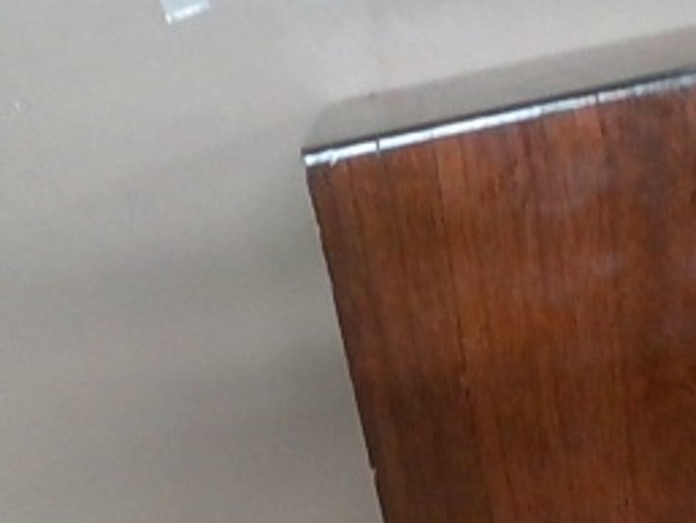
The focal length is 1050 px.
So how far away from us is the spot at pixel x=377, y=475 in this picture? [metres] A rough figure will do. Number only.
0.36
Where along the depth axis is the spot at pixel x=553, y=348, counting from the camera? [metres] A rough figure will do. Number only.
0.35
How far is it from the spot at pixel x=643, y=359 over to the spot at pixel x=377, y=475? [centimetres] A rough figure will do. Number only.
10
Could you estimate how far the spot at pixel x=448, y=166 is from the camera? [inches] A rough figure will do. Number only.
13
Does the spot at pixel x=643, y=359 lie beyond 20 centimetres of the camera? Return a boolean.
True
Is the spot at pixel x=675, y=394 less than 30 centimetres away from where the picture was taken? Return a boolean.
False
